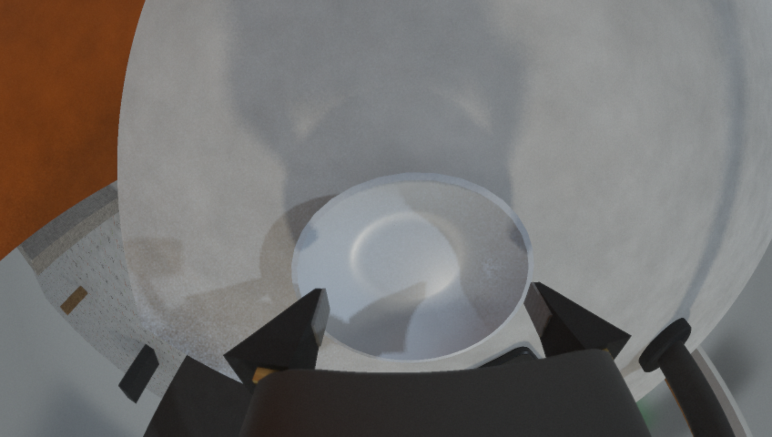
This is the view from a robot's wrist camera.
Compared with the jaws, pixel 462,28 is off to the right.
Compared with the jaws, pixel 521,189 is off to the right.
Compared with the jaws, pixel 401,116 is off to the left.
